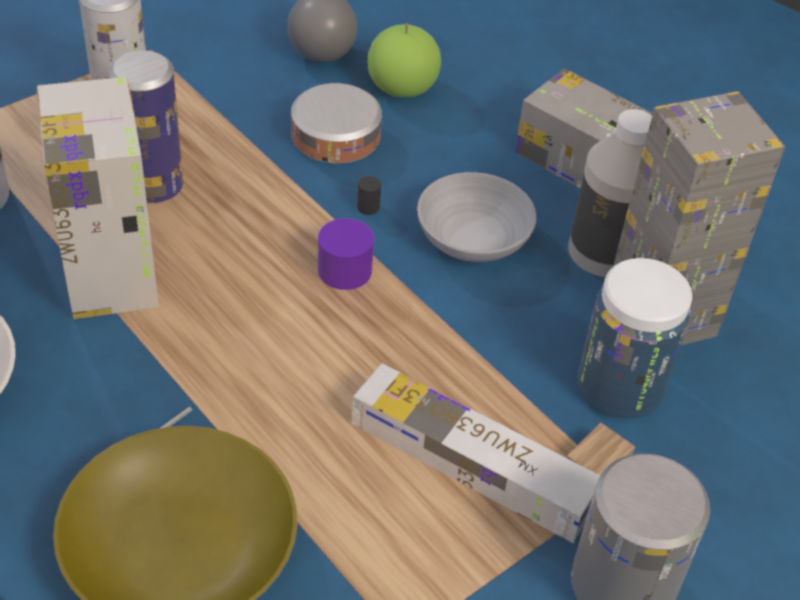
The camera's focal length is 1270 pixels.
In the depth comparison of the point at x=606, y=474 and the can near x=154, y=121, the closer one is the point at x=606, y=474.
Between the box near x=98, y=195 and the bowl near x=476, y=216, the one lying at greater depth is the bowl.
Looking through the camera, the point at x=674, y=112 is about 93.7 centimetres away.
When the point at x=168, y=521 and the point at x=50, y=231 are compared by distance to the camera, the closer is the point at x=168, y=521.
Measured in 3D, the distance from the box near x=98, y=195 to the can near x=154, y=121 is 13.9 centimetres.
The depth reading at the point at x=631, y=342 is 93.4 centimetres.
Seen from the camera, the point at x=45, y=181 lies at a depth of 115.2 centimetres.
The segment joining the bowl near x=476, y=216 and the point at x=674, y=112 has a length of 25.7 centimetres.
